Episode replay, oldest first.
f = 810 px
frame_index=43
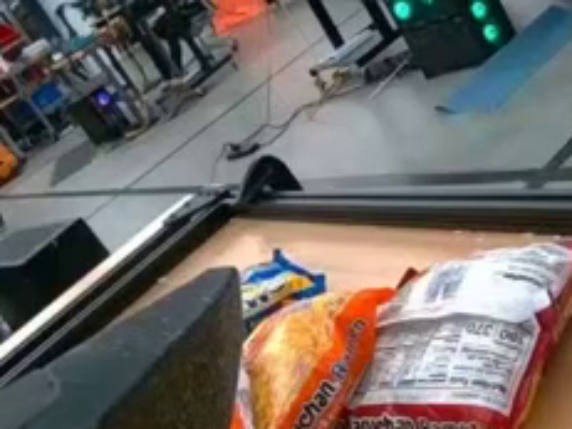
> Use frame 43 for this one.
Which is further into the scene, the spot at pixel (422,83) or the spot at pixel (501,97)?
spot at pixel (422,83)
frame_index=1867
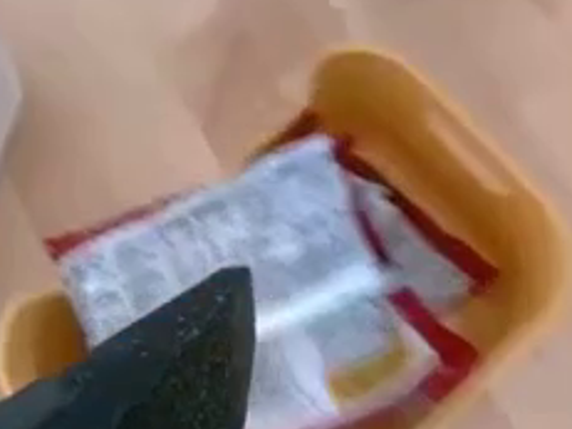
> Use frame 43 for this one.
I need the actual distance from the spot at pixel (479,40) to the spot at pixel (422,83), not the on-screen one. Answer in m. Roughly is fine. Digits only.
0.5
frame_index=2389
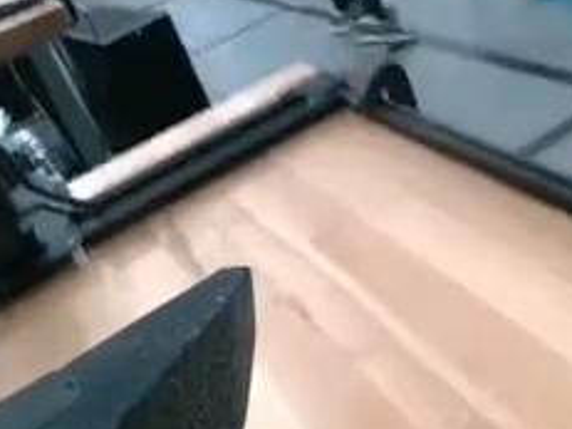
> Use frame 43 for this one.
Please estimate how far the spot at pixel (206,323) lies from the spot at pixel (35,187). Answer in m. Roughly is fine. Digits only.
5.4
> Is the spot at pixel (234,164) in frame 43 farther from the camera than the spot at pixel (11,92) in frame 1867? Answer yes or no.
Yes
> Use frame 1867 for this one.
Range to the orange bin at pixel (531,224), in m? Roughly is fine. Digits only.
0.3
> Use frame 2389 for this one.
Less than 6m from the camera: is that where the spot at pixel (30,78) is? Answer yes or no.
Yes
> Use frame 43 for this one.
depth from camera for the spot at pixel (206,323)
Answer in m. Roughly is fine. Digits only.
0.1
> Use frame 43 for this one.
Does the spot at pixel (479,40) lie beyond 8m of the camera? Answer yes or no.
No
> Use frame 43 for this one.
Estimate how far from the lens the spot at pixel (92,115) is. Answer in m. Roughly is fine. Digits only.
5.2
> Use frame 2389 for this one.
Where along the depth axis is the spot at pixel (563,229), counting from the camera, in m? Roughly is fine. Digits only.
0.6
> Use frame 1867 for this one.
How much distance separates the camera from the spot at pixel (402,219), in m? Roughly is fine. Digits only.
0.4
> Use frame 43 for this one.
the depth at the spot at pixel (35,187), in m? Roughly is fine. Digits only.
5.2
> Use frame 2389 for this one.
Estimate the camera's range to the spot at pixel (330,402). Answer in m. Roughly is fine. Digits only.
0.5
